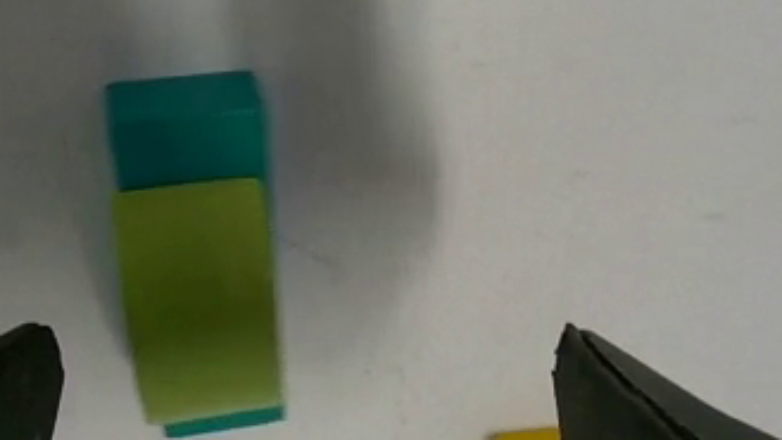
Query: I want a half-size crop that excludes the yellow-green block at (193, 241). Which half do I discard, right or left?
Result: Left
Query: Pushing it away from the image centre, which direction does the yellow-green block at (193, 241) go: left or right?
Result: Left
